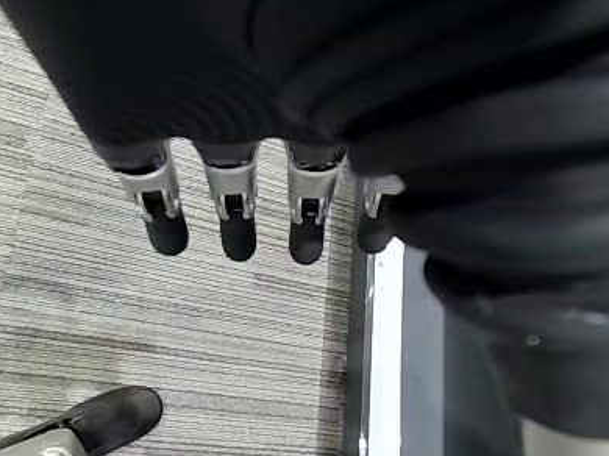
[request] Distance of the spot at pixel (117,210) from the lens in centimetres?
[reply] 62.8 cm
[request] Please compute the straight-line distance between the spot at pixel (80,349) and the spot at pixel (127,119). Use centimetres.
[reply] 55.2 cm
[request] Depth to the spot at pixel (500,367), please. Use centimetres.
[reply] 6.7 cm
[request] Say the depth of the spot at pixel (80,349). Use centimetres.
[reply] 56.4 cm
